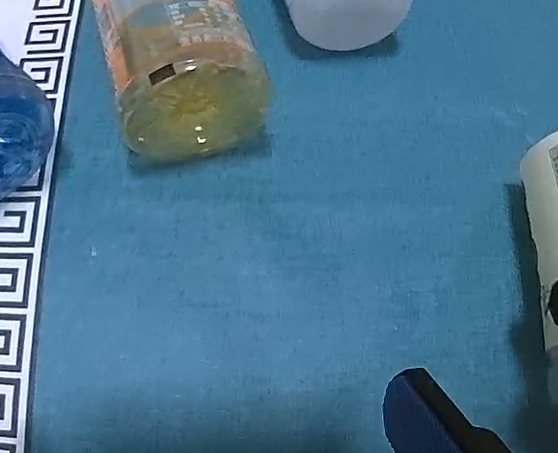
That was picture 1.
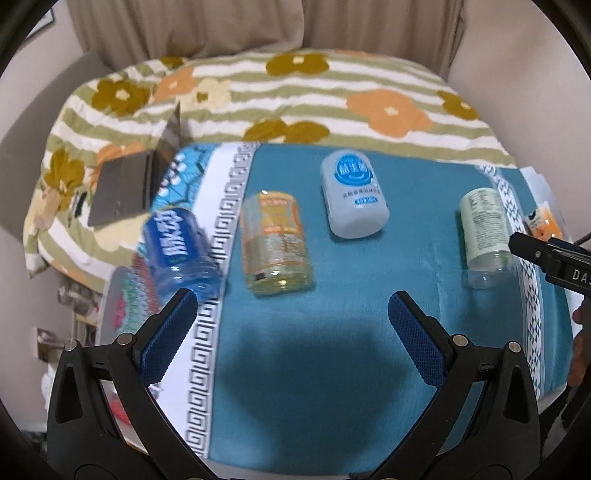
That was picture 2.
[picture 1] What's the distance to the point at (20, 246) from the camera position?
7.5in
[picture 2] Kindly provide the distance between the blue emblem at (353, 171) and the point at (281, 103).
22.8in
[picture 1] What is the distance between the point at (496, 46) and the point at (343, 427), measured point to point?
8.8in
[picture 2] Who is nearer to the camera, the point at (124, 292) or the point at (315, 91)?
The point at (124, 292)
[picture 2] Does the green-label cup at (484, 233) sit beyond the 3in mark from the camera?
Yep
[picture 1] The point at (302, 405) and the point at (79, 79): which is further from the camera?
The point at (79, 79)
